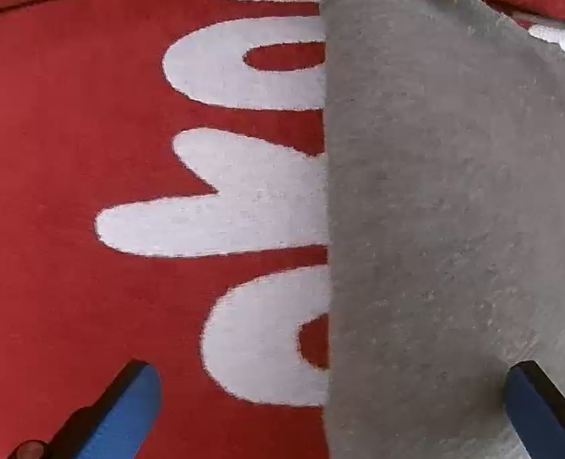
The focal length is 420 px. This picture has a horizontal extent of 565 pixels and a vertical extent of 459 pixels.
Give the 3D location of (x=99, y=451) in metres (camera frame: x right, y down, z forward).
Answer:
(-0.042, 0.048, 0.076)

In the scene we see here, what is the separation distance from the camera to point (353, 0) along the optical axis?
0.561 ft

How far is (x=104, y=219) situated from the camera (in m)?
0.177

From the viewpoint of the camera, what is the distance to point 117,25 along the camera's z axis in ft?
0.650

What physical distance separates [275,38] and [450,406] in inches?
7.32

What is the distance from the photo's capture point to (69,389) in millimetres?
159

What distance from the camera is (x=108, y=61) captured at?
0.639 ft

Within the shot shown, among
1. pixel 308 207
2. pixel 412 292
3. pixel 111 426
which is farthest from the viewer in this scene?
pixel 308 207

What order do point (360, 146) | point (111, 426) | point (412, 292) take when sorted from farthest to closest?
1. point (360, 146)
2. point (412, 292)
3. point (111, 426)

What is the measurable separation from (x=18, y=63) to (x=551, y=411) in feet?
0.928

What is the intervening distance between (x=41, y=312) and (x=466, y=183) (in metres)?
0.186

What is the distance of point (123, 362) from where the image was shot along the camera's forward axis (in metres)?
0.162

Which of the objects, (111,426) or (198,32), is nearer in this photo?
(111,426)

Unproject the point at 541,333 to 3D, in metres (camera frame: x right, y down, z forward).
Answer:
(0.085, 0.035, 0.116)

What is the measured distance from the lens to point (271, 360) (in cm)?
16.3

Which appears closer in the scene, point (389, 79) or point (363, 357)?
point (363, 357)

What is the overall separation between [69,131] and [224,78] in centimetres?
8.3

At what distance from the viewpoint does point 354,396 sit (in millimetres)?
125

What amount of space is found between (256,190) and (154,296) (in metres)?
0.063

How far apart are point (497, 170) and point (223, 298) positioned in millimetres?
119

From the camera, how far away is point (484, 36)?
0.171 meters

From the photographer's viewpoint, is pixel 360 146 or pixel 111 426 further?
pixel 360 146

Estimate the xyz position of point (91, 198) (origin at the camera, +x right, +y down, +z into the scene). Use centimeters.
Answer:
(-8.9, -1.4, 17.9)
